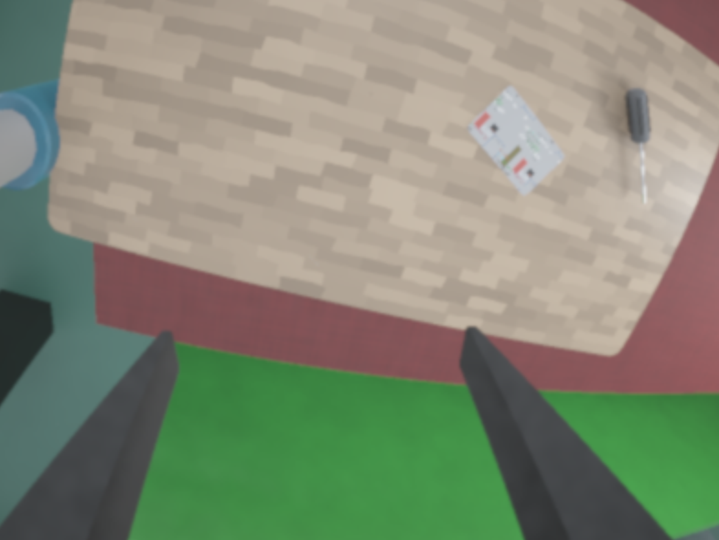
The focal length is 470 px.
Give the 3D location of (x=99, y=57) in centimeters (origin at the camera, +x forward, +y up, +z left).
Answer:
(30.9, 17.0, 20.9)

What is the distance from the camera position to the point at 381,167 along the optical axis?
37.8 cm

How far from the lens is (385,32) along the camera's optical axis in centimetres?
32.7

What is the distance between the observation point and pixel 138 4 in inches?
11.57

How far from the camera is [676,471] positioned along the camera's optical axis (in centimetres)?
76.5

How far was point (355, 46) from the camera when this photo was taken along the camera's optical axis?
0.330 meters

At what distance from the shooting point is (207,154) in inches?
14.12

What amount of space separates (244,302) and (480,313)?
0.756 ft

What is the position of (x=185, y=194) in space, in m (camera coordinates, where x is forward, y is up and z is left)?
(0.373, 0.063, 0.147)

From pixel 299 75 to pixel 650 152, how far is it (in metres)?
0.344

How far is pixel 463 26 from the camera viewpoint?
0.329 metres

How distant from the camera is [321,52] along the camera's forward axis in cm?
33.0

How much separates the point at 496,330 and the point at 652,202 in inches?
8.40
